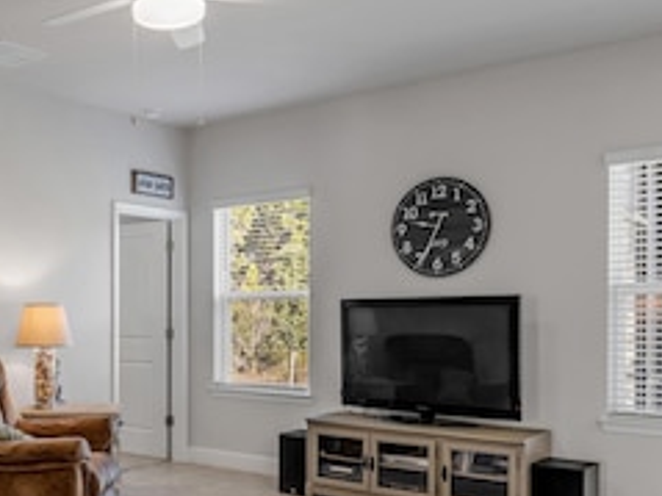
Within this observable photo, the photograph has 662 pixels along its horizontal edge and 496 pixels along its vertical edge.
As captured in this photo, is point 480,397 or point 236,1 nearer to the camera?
point 236,1

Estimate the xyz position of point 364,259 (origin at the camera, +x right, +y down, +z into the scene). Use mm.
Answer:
(183, 89, 5749)

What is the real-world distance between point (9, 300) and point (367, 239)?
2431 mm

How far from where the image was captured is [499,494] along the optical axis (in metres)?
4.73

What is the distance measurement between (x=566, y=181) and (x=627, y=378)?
1152 mm

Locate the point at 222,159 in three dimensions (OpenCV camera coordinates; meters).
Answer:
(-0.87, -0.68, 6.40)

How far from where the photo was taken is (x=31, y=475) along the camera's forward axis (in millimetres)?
3668

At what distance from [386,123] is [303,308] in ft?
4.59

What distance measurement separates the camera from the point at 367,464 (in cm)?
511

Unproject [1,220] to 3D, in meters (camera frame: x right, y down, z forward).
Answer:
(-2.07, -0.19, 4.85)

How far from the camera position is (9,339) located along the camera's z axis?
15.9 feet

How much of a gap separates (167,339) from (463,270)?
2394 mm

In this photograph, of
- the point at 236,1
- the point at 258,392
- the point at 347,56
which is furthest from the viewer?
the point at 258,392

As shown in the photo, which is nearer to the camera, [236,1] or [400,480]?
[236,1]

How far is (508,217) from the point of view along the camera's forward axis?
5.30 meters

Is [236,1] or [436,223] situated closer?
[236,1]

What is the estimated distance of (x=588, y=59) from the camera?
5147 mm

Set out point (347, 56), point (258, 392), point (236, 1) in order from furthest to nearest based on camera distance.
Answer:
point (258, 392)
point (347, 56)
point (236, 1)

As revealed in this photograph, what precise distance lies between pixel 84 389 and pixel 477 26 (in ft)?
10.8

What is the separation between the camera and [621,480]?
4893 millimetres

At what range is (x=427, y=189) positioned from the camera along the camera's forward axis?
18.2ft

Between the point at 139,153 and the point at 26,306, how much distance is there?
1.62m

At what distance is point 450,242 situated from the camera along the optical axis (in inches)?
215
